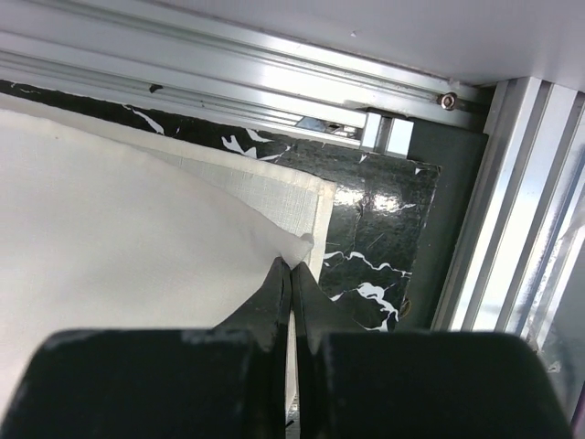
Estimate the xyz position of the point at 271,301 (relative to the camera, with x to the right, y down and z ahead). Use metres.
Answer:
(-0.007, 0.021, 0.099)

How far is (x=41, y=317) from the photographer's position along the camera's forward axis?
18.1 centimetres

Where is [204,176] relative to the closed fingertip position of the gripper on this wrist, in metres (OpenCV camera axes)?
(-0.046, -0.043, 0.036)

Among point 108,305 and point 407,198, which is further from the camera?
point 407,198

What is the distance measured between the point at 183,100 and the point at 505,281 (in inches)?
10.24

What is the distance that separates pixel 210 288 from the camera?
18.7 centimetres

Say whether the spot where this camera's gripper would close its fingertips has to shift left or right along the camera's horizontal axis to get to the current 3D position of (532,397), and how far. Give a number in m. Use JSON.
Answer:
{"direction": "right", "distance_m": 0.022}

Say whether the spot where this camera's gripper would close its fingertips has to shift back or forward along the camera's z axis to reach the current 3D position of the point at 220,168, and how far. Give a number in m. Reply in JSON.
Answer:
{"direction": "forward", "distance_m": 0.043}

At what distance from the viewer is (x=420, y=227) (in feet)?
0.795

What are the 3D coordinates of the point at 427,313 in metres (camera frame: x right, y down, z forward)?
(0.101, 0.069, 0.275)

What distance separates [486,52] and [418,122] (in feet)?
0.187

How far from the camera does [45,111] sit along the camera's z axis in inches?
6.75

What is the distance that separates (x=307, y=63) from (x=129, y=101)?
4.71 inches

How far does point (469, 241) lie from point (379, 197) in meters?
0.080

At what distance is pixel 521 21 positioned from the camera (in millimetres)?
156

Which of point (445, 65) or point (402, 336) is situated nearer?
point (402, 336)

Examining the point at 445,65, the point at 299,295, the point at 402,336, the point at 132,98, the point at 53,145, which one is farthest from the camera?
the point at 445,65

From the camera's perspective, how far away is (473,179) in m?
0.258

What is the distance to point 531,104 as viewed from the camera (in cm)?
23.4

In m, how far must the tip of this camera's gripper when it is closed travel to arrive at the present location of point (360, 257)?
0.102

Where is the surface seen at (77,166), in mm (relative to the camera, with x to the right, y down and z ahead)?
(-105, -27, 170)

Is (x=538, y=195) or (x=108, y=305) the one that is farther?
(x=538, y=195)

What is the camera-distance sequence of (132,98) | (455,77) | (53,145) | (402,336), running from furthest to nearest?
(455,77) > (132,98) > (53,145) > (402,336)

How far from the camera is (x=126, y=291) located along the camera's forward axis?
18.2 cm

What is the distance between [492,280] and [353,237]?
0.116 metres

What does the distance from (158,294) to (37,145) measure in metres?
0.091

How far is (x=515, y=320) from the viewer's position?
27.6 centimetres
